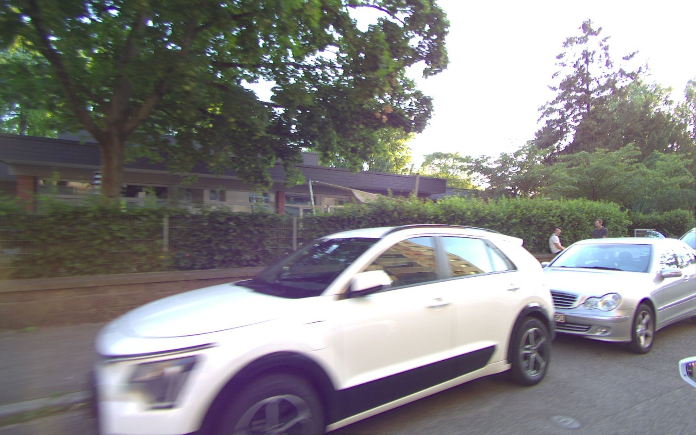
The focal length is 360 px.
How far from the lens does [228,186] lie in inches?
553

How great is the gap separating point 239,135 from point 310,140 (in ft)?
6.36

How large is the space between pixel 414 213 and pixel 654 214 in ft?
59.5

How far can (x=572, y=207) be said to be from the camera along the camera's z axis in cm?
1339

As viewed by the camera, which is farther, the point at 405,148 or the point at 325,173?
the point at 405,148

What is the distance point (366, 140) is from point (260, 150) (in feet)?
9.72

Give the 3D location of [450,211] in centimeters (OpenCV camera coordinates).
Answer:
(285, -23, 1021)

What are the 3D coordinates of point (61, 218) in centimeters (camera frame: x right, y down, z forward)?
(-476, -3, 588)

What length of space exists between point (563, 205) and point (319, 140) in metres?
9.24

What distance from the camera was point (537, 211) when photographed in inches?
484

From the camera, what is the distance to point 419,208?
9.67m

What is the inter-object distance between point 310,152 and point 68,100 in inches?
636

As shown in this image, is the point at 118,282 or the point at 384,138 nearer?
the point at 118,282

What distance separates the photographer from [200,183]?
13.6 m

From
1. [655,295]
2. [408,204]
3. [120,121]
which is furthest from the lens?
[408,204]

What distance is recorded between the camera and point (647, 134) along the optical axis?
29134mm

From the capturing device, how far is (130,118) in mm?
6827

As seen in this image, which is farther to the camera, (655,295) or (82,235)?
(82,235)

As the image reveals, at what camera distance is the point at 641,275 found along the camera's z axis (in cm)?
486

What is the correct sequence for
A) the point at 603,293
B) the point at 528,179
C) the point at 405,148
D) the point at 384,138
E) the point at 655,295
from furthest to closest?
the point at 405,148 → the point at 528,179 → the point at 384,138 → the point at 655,295 → the point at 603,293

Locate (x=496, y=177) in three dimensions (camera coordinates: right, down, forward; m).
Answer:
(7.06, -1.97, 17.23)

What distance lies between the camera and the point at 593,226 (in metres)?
11.7

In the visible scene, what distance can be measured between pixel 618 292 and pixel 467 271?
102 inches
